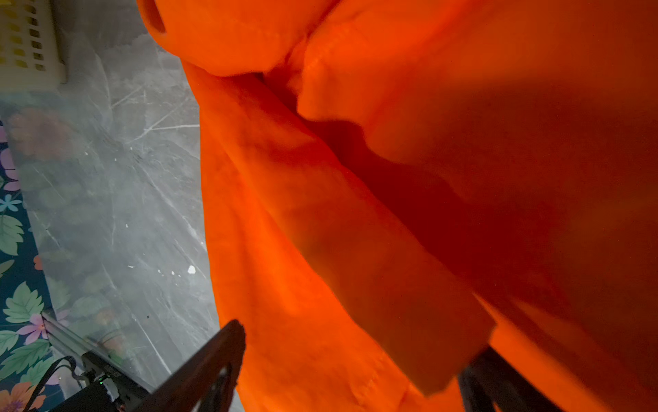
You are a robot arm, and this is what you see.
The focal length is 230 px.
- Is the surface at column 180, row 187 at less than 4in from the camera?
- Nope.
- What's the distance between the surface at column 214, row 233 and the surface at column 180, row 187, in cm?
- ~8.1cm
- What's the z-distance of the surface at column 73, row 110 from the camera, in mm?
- The camera is 284mm from the surface at column 73, row 110.
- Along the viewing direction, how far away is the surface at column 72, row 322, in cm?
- It's roughly 42.3cm from the lens.
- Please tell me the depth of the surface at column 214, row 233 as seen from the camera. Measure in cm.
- It's 17.5cm away.
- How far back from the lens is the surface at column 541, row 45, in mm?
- It's about 86mm away.
